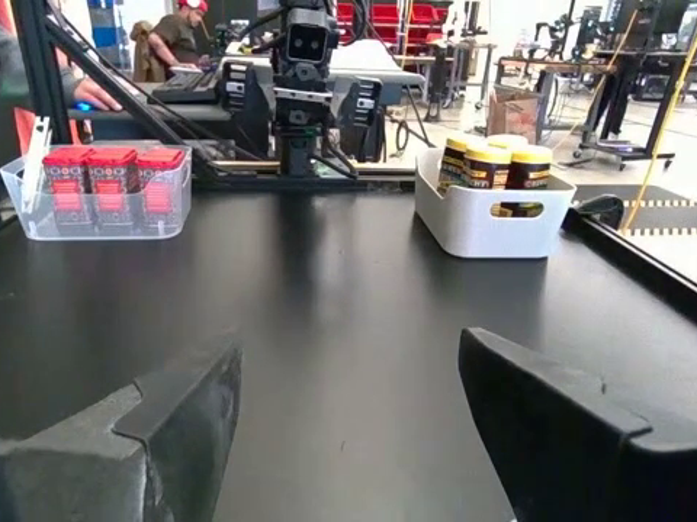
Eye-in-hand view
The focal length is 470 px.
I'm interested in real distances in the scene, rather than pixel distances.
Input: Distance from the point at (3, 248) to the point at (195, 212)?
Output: 234 millimetres
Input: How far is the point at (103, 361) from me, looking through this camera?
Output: 356 millimetres
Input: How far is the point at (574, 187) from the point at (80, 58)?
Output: 658 millimetres
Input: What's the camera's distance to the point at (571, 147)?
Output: 4057 millimetres
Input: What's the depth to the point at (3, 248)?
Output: 507 millimetres
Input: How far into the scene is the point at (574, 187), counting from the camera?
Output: 538 millimetres
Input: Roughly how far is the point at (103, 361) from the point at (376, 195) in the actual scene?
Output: 493 millimetres
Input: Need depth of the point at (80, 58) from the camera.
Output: 625 millimetres
